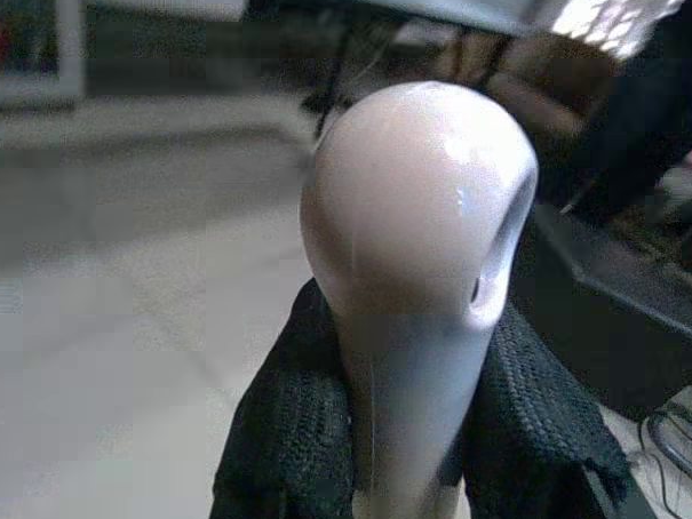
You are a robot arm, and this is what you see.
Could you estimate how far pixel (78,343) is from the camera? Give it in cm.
Looks like 80.1 centimeters.
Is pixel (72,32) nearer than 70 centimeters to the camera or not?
no
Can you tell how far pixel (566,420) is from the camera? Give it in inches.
Maybe 2.3 inches.
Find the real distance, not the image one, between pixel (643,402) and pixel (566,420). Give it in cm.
approx 116.1 centimeters
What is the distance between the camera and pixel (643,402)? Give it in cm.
Roughly 99.5 centimeters from the viewpoint.
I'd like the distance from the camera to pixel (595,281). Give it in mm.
It's 922 millimeters away.
